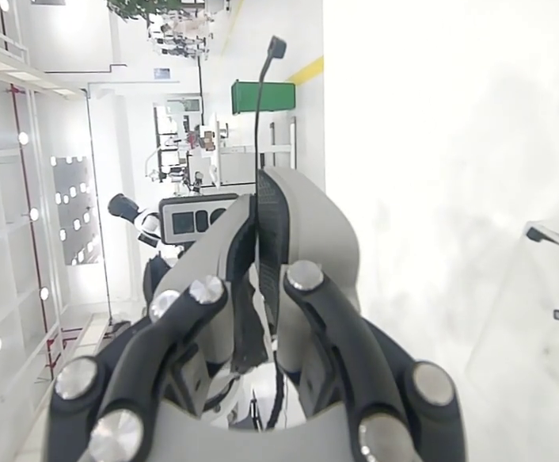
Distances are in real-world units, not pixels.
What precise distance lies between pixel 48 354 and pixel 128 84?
4895mm

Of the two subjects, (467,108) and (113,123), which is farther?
(113,123)

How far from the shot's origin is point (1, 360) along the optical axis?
506.1 centimetres

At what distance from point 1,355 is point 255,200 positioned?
6632 millimetres

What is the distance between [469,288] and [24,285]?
6.966m

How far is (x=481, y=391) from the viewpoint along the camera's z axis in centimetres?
24.0

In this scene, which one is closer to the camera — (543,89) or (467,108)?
(543,89)

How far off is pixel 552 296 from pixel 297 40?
2.588 m

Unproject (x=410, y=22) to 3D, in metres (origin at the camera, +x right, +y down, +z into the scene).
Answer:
(0.100, -0.162, 0.262)

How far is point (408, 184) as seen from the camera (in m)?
0.289

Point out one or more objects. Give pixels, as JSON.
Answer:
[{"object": "zip tie", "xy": [277, 49]}]

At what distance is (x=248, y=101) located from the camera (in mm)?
2379

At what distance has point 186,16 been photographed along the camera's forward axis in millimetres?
4702

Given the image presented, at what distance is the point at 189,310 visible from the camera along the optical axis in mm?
83

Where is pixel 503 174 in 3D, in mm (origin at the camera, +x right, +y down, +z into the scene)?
(123, -33, 202)

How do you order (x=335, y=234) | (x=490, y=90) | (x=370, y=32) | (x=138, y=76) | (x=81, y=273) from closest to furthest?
1. (x=335, y=234)
2. (x=490, y=90)
3. (x=370, y=32)
4. (x=138, y=76)
5. (x=81, y=273)

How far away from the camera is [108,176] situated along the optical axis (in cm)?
614.6

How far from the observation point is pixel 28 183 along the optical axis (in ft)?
18.915
